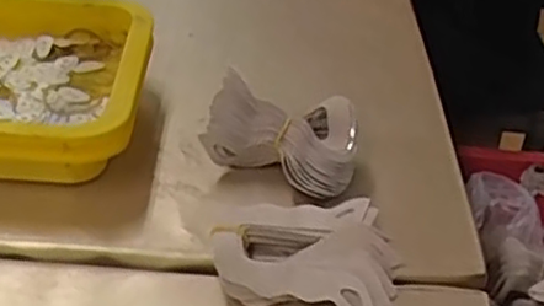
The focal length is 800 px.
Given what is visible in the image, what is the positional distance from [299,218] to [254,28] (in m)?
0.287

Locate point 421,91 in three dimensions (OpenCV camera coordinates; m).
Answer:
(0.135, -0.056, 0.720)

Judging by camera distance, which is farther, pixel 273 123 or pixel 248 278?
pixel 273 123

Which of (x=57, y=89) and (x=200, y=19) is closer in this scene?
(x=57, y=89)

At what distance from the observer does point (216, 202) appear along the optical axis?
58.3cm

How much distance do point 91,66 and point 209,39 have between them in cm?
14.2

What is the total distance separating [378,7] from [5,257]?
47.5cm

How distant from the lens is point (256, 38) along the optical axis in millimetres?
773

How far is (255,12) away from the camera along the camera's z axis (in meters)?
0.809

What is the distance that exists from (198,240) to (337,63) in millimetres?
269

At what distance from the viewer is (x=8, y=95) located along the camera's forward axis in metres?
0.629

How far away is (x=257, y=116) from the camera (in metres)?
0.602

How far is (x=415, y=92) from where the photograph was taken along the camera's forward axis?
0.715 metres

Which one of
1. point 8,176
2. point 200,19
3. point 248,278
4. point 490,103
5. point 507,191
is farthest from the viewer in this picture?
point 490,103

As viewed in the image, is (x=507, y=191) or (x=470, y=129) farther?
(x=470, y=129)

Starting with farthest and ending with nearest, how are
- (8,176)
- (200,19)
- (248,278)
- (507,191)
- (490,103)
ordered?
(490,103)
(507,191)
(200,19)
(8,176)
(248,278)

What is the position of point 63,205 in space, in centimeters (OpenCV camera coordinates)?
(-14.8, 3.7, 56.8)

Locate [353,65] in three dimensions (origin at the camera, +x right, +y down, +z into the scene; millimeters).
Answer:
(76, -82, 742)

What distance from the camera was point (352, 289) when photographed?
1.691 feet

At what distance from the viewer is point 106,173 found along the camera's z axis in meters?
0.593

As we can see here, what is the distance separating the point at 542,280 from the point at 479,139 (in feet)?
1.266

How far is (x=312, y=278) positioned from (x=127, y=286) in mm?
120

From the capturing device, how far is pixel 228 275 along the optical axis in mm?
507
